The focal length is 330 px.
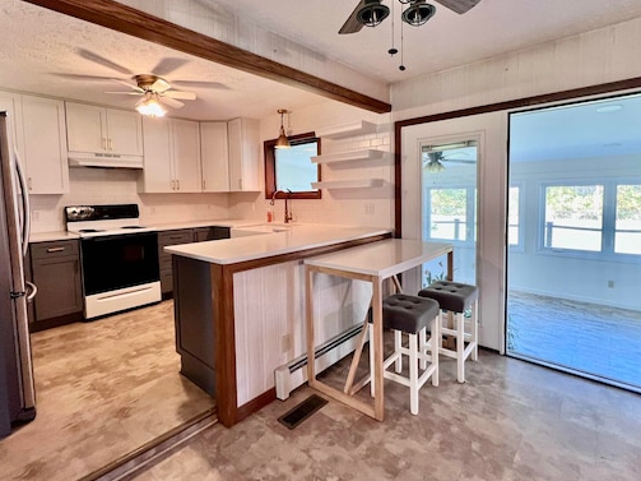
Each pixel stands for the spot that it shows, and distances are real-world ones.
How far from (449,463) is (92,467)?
179 cm

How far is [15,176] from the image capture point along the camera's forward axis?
186cm

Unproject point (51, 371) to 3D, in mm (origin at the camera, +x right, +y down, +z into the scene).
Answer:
(-2086, 1002, 2633)

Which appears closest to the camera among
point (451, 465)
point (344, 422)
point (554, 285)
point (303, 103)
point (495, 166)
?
point (451, 465)

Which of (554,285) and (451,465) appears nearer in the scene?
(451,465)

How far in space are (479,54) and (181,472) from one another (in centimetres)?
340

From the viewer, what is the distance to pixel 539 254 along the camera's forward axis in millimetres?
4970

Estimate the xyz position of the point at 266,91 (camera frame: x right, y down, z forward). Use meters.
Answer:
(-0.56, -1.57, 3.33)

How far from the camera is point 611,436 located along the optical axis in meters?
1.93

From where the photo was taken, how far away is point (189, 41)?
5.73ft

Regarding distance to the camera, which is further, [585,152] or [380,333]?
[585,152]

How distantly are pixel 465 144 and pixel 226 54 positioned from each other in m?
2.12

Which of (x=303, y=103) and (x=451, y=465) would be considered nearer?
(x=451, y=465)

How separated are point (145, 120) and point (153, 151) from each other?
0.39 meters

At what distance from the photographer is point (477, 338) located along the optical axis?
281cm

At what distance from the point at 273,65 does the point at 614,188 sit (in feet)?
15.7

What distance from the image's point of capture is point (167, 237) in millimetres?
4195

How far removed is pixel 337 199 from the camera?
3866 millimetres

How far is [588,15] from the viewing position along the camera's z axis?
6.55 ft

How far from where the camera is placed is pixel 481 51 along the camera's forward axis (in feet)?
8.19

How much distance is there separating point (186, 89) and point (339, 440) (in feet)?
10.9

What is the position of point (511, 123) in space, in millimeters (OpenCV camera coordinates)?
(1579, -980, 2660)

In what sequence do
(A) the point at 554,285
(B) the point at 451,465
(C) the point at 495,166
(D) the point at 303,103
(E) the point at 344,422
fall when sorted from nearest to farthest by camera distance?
(B) the point at 451,465
(E) the point at 344,422
(C) the point at 495,166
(D) the point at 303,103
(A) the point at 554,285
